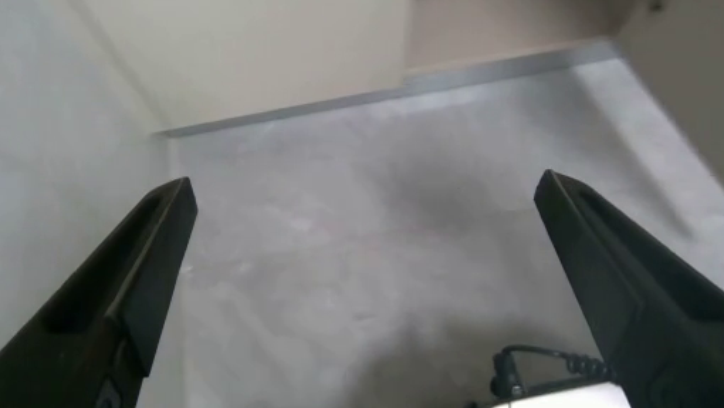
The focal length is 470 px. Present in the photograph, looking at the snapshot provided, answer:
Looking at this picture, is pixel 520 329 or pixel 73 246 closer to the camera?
pixel 73 246

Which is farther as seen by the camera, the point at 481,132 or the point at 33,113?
the point at 481,132

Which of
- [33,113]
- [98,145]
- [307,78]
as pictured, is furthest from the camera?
[307,78]

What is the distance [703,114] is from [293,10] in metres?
0.596

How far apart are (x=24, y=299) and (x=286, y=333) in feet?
1.374

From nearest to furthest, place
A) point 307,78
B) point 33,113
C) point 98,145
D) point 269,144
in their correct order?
1. point 33,113
2. point 98,145
3. point 307,78
4. point 269,144

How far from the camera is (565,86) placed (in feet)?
3.122

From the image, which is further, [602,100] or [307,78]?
[602,100]

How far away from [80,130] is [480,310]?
25.12 inches

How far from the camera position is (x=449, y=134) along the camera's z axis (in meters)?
0.899

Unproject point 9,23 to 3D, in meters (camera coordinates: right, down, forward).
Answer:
(-0.336, -0.172, 0.415)

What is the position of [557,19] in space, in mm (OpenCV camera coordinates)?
(334, -318, 813)

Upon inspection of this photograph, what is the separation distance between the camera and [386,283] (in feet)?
2.555

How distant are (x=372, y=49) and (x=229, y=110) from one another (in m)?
0.249

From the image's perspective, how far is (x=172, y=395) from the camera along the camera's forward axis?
2.185 feet

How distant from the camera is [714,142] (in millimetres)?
673

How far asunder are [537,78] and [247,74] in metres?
0.594

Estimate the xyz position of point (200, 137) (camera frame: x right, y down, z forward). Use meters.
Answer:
(-0.306, -0.126, 0.854)

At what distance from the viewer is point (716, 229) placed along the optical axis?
858mm

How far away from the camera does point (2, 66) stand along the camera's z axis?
39.7cm

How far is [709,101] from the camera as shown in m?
0.670

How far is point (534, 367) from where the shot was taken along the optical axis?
0.731m

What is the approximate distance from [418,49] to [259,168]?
0.349 meters
